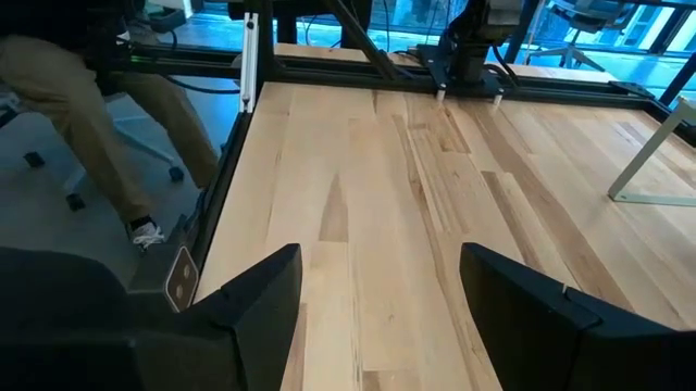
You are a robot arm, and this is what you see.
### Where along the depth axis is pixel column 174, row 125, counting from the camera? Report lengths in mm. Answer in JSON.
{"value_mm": 1214}

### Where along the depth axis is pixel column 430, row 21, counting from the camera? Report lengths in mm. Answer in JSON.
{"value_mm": 3178}

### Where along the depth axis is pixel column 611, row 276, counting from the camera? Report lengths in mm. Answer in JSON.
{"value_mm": 360}

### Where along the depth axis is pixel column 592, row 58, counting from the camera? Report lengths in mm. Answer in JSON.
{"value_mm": 3180}

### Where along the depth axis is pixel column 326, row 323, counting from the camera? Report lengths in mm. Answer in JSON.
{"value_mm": 290}

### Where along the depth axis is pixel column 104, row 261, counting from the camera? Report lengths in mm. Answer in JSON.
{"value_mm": 1192}

